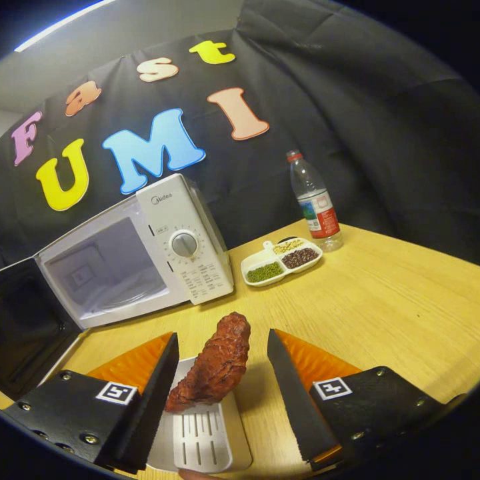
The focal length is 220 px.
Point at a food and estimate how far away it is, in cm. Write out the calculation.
Position in the image: (271, 271)
Endpoints: (247, 279), (280, 266)
Apparent size = √((280 - 247)² + (279 - 266)²) = 35 px
Real size ≈ 6.7 cm
Distance from the camera = focal length · real size / apparent size = 220 · 6.7 / 35 = 42.1 cm
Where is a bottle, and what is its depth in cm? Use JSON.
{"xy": [306, 181], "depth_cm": 35.8}
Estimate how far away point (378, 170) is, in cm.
54.2
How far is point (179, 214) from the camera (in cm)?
31.7
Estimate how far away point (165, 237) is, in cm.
32.6
